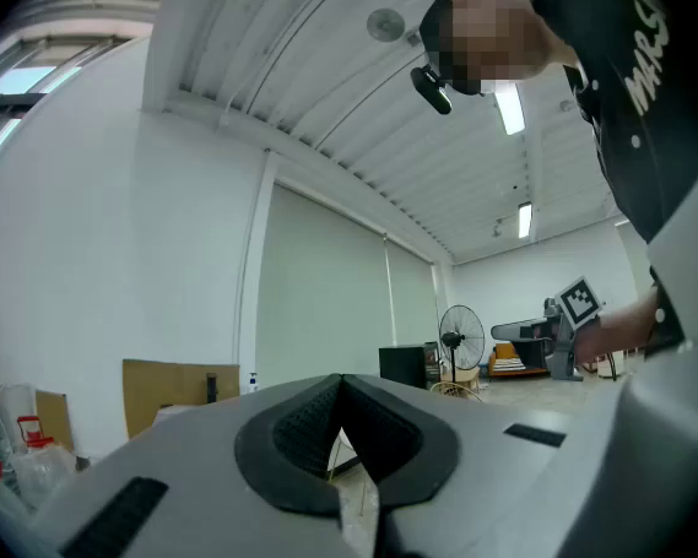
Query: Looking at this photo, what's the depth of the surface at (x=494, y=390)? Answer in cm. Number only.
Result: 244
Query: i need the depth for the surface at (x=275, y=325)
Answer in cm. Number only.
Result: 130
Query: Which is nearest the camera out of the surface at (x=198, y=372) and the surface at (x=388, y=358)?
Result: surface at (x=198, y=372)
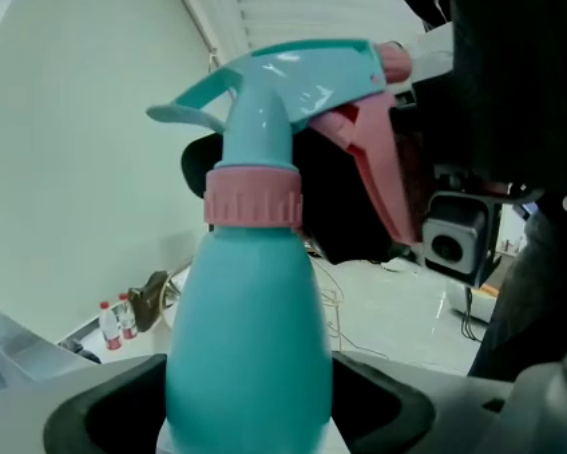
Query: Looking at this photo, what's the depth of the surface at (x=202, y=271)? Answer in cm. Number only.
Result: 7
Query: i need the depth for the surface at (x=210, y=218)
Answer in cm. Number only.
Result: 8
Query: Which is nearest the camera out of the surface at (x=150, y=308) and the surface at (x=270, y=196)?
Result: surface at (x=270, y=196)
